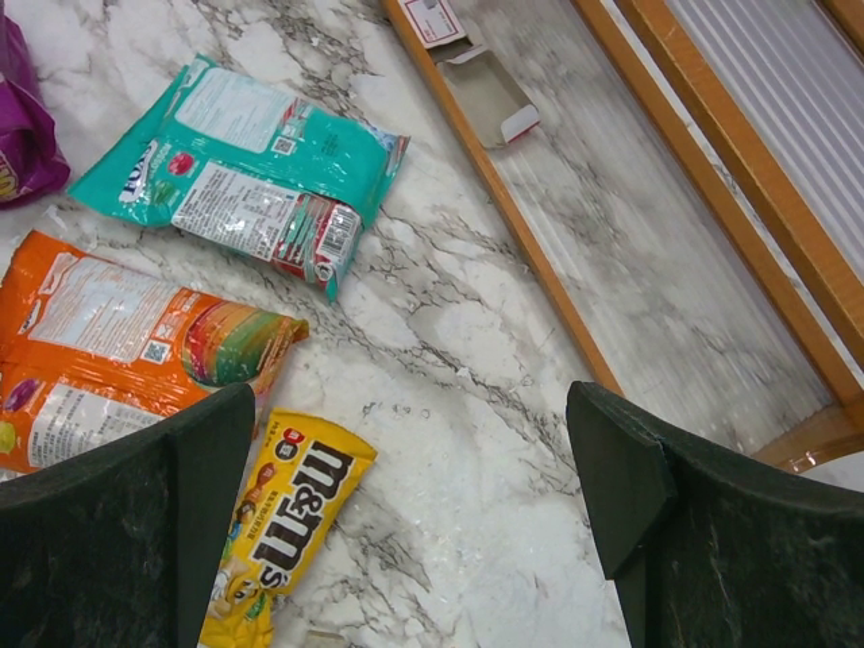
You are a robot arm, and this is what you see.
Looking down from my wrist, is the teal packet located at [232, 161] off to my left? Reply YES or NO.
YES
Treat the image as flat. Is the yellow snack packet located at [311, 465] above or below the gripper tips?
below
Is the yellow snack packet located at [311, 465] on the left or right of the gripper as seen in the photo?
left
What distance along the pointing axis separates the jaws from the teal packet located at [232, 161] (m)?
0.208 m
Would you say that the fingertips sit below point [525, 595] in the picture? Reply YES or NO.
NO
